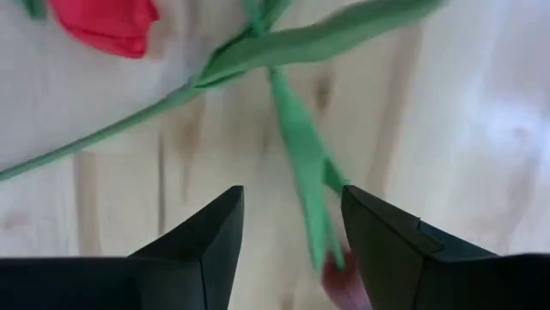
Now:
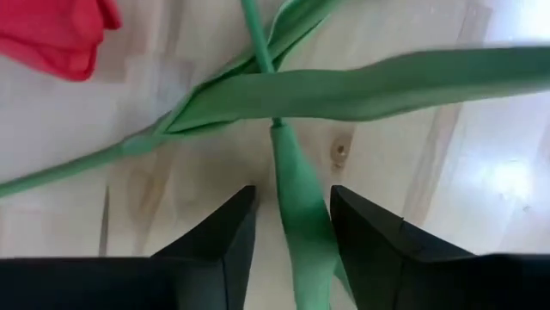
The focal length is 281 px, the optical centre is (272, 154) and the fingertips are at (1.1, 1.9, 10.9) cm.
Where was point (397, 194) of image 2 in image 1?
[373, 124]
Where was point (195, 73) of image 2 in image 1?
[211, 47]
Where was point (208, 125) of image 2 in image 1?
[227, 77]
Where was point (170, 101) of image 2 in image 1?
[195, 67]
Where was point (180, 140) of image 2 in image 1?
[208, 92]
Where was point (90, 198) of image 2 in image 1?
[149, 143]
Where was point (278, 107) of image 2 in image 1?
[274, 57]
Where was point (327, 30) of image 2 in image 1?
[305, 5]
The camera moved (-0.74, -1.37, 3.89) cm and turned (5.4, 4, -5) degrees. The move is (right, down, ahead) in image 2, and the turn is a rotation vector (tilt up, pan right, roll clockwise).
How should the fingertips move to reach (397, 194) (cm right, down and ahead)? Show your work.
In image 1: (373, 124)
Lens distortion: small
With the camera's turn undone = (373, 124) rotated by (-5.4, -4, 5) degrees = (352, 159)
Parallax in x = 352 − 397 = -45 px
Pixels from centre = 352 − 272 = 80 px
Depth = (focal length × move right − pixels from centre × move ahead) / parallax = (281 × (-0.74) − 80 × 3.89) / (-45) = (-207.94 − 311.2) / (-45) = -519.14 / (-45) = 11.5 cm
Right of the camera = (x − centre x) × depth / focal length = (397 − 272) × 11.5 / 281 = 5.1 cm
Down from the camera = (y − centre y) × depth / focal length = (194 − 154) × 11.5 / 281 = 1.6 cm
From the fingertips = (right, down, depth) − fingertips = (5.1, 1.6, 11.5) − (1.1, 1.9, 10.9) = (4.0, -0.3, 0.6) cm
If I closed now, would that point be between the fingertips? maybe
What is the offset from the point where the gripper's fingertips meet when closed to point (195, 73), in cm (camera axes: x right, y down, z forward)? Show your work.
In image 1: (211, 47)
Lens distortion: small
With the camera's turn undone = (211, 47) rotated by (-5.4, -4, 5) degrees = (201, 69)
Parallax in x = 201 − 195 = 6 px, too small to triangulate
Estimated depth ≈ 9.3 cm
Right of the camera = (x − centre x) × depth / focal length = (195 − 272) × 9.3 / 281 = -2.5 cm
Down from the camera = (y − centre y) × depth / focal length = (73 − 154) × 9.3 / 281 = -2.7 cm
From the fingertips = (right, down, depth) − fingertips = (-2.5, -2.7, 9.3) − (1.1, 1.9, 10.9) = (-3.6, -4.6, -1.6) cm
If I closed now, would that point be between the fingertips? no
